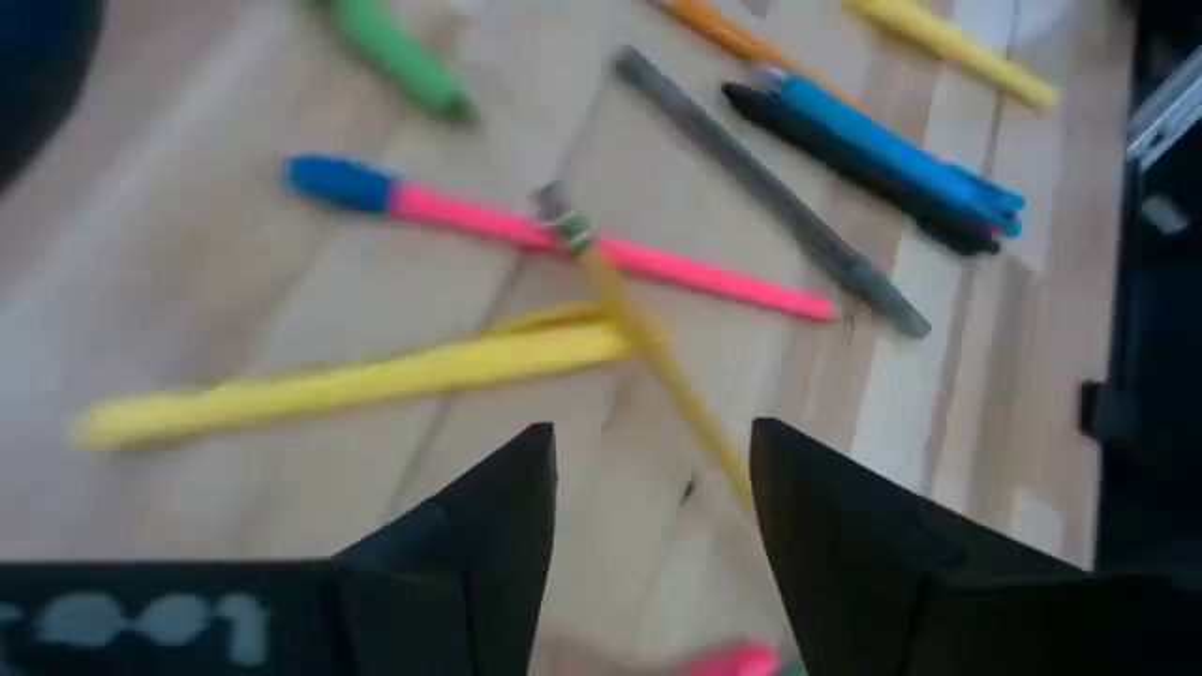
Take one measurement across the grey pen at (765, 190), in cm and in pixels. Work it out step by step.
Physical size ≈ 15.5 cm
Endpoints: (618, 56), (925, 336)
Size in pixels = sqrt((925 - 618)^2 + (336 - 56)^2) = 416 px
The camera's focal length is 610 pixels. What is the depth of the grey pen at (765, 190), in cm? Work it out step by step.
Distance from the camera = focal length * physical size / size in pixels = 610 * 15.5 / 416 = 22.7 cm
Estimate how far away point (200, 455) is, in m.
0.13
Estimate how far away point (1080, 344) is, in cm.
28.3
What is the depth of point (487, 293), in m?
0.17
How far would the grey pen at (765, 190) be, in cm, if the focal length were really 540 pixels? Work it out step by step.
Distance from the camera = focal length * physical size / size in pixels = 540 * 15.5 / 416 = 20.1 cm
